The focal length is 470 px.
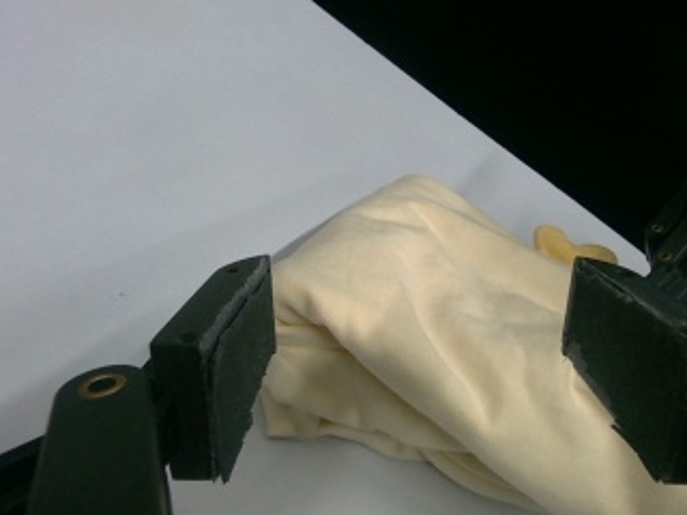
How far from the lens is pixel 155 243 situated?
0.195m

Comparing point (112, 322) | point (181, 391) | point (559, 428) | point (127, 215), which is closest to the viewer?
point (181, 391)

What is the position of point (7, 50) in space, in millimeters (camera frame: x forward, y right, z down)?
(234, -159, -99)

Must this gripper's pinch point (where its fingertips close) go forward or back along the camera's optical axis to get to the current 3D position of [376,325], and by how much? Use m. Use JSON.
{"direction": "forward", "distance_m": 0.032}

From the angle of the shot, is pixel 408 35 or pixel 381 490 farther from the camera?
pixel 408 35

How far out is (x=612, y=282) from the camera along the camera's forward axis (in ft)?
0.278

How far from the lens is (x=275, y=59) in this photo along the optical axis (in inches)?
14.18

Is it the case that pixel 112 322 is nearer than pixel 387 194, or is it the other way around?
pixel 112 322

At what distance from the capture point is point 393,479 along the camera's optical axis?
0.559ft

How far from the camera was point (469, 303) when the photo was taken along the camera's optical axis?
0.178 metres

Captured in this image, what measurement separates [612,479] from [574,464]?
13mm

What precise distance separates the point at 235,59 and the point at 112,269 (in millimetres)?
209

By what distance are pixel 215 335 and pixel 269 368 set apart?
8.3 centimetres

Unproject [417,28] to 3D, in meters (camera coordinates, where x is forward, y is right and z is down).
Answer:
(0.938, 0.152, -0.467)

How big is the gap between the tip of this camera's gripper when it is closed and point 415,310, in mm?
49

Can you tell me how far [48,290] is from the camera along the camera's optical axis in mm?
163

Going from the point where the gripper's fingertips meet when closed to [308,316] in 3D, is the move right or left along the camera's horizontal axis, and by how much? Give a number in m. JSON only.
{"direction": "left", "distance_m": 0.029}

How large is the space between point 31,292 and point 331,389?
10.3 cm

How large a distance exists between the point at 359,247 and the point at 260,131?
142 millimetres

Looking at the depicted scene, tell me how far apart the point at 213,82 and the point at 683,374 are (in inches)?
11.62

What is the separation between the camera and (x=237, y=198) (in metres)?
0.235

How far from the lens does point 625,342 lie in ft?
0.259

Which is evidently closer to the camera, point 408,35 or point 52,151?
point 52,151

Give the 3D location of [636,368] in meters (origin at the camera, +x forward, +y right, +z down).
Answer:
(0.076, 0.050, 0.019)

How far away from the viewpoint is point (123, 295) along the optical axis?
174 millimetres

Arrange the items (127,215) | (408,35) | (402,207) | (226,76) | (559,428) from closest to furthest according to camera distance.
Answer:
(559,428), (127,215), (402,207), (226,76), (408,35)

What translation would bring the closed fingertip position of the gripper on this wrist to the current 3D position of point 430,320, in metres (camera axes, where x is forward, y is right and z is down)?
(0.047, 0.012, 0.014)
